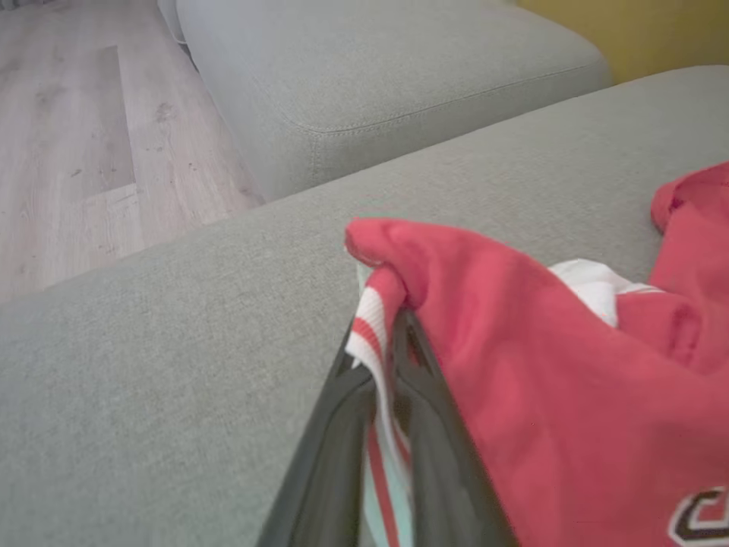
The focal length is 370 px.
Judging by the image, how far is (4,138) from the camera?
119.0 cm

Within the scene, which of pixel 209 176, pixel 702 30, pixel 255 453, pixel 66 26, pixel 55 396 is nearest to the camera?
pixel 255 453

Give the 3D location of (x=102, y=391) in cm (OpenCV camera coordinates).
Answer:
(-13.8, 6.2, 19.5)

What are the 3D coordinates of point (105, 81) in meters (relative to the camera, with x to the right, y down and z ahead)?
(-0.968, -0.719, 1.424)

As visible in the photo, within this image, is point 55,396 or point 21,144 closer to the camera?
point 55,396

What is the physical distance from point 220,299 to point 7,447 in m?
0.125

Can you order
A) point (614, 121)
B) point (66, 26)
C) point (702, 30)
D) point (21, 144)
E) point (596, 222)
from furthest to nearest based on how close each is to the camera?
point (66, 26)
point (21, 144)
point (702, 30)
point (614, 121)
point (596, 222)

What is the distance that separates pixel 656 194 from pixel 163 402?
1.062ft

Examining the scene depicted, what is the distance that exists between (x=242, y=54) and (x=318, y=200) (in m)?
0.455

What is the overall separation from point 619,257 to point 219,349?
0.243m

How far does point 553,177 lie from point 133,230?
2.939ft

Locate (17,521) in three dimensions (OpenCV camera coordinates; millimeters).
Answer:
(-154, 109, 156)

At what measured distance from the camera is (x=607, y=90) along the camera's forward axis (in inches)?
15.94

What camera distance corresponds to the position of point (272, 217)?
0.290 metres

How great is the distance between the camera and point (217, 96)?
0.801 meters

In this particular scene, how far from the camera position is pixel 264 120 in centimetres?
52.1

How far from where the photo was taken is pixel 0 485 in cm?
16.8

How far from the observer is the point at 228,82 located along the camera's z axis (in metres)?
0.661

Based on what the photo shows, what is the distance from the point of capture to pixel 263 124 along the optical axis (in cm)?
52.7

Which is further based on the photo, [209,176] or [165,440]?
[209,176]

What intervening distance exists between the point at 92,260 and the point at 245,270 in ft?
2.467

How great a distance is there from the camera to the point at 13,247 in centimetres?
85.5
